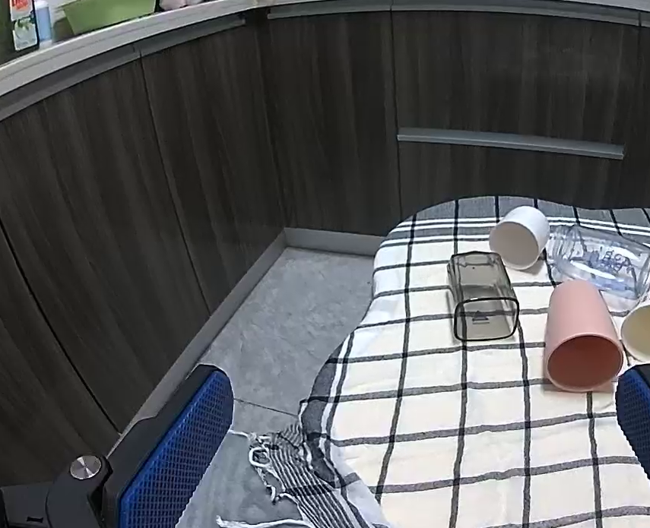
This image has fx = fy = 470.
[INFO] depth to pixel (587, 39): 84.1 centimeters
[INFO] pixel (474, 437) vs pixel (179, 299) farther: pixel (179, 299)
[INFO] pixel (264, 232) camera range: 141.1 centimeters
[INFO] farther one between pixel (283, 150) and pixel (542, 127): pixel (283, 150)
